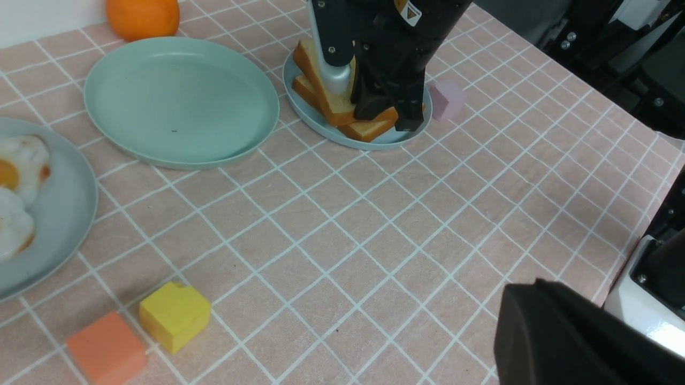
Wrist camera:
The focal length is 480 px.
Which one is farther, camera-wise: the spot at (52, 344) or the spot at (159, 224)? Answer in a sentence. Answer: My answer is the spot at (159, 224).
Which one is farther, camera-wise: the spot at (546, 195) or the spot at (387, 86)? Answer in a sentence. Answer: My answer is the spot at (546, 195).
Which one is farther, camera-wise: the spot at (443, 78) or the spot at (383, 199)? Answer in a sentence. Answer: My answer is the spot at (443, 78).
